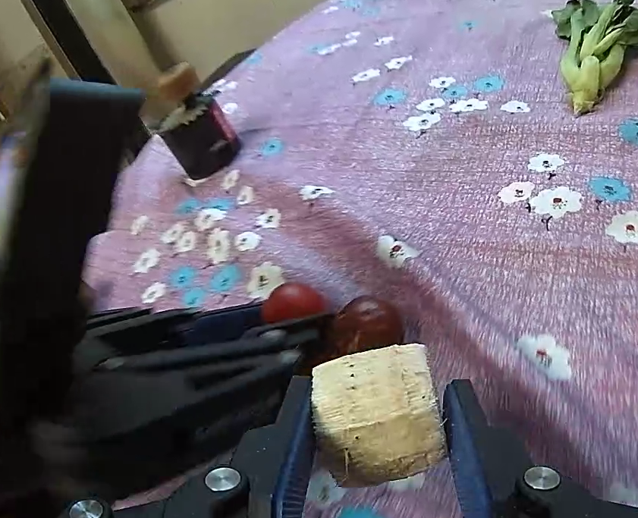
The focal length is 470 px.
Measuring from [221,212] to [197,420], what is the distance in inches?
9.02

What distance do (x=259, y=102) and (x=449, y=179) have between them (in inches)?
10.62

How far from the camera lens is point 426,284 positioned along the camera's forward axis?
20.0 cm

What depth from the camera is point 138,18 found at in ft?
6.08

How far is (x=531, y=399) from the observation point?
0.497ft

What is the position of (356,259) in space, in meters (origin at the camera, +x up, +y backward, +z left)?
(0.000, -0.240, -0.019)

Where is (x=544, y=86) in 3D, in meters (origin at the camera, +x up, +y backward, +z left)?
(0.125, -0.288, -0.156)

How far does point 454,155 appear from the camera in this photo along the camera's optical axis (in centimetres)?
27.3

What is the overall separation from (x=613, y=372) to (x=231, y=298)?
0.20m

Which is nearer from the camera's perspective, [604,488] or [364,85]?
[604,488]

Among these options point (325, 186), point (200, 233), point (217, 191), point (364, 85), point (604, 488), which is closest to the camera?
point (604, 488)

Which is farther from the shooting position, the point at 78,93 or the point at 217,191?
the point at 217,191

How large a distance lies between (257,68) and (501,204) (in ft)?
1.33

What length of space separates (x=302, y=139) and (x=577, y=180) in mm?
218

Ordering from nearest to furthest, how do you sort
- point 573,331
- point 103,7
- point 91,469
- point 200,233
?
point 91,469
point 573,331
point 200,233
point 103,7

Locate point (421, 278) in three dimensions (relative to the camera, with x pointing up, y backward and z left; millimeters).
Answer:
(-9, -203, -45)

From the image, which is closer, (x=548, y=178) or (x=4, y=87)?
(x=548, y=178)

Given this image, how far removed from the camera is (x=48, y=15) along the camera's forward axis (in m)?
1.46

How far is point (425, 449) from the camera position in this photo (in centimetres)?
10.3

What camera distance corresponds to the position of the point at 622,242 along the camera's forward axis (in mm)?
180

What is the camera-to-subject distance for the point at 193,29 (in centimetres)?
175.9

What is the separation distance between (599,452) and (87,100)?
18.3cm

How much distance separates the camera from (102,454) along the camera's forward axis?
0.301 feet
